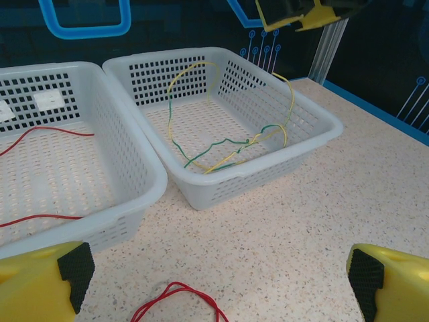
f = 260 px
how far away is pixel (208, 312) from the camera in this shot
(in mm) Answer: approximately 266 millimeters
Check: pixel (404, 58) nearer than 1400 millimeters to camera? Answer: yes
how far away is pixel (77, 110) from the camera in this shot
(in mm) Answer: approximately 467 millimeters
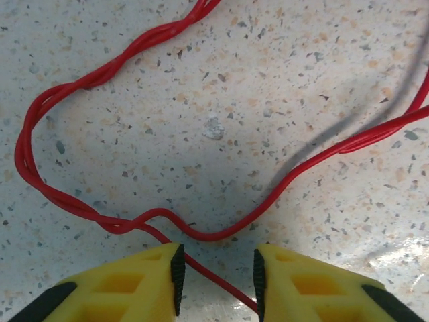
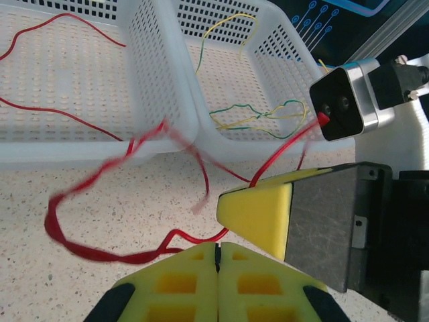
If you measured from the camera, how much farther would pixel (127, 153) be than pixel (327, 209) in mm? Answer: approximately 118 millimeters
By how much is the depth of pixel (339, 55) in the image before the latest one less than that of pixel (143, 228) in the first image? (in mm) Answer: 240 millimeters
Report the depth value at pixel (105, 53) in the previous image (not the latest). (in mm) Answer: approximately 103 millimeters
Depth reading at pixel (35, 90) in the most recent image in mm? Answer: approximately 335 millimeters
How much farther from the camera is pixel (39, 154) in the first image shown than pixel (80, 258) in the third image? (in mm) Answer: 136 millimeters
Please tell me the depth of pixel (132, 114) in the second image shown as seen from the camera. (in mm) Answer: approximately 103 millimeters
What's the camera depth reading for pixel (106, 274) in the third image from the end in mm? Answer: approximately 286 millimeters
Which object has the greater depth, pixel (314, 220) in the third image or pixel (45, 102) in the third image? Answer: pixel (45, 102) in the third image
